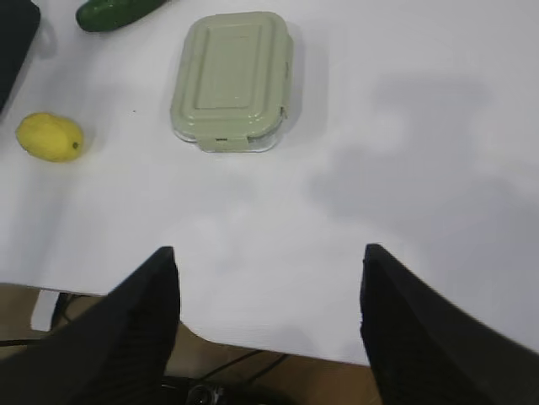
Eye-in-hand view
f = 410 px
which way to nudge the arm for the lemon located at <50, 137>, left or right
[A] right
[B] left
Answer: B
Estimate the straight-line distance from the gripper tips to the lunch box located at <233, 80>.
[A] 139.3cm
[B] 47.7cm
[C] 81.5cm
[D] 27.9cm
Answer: D
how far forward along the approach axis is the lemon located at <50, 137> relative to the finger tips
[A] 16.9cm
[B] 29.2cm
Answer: B
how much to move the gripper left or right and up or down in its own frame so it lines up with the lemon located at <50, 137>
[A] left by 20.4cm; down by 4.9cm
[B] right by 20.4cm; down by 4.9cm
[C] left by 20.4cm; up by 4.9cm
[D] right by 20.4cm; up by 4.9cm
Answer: A
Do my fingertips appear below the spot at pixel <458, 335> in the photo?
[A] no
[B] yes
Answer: A
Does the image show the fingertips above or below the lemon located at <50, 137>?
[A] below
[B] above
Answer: A
